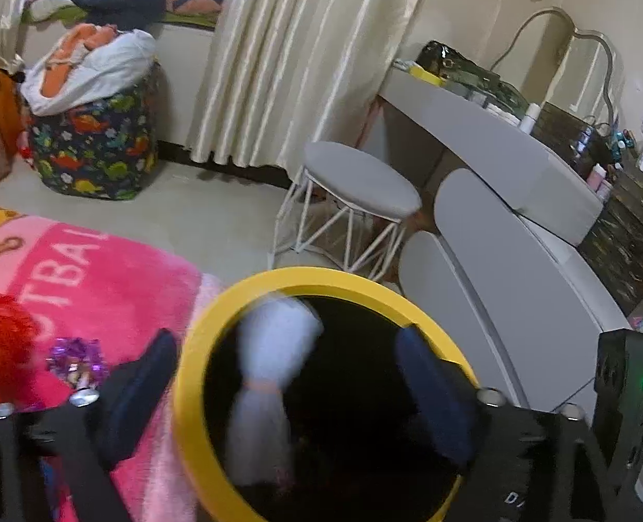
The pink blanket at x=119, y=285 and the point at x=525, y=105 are 154.3 cm apart.
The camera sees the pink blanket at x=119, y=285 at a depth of 23.8 cm.
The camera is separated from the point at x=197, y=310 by 28.1 cm.
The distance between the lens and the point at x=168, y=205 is 112.6 cm.
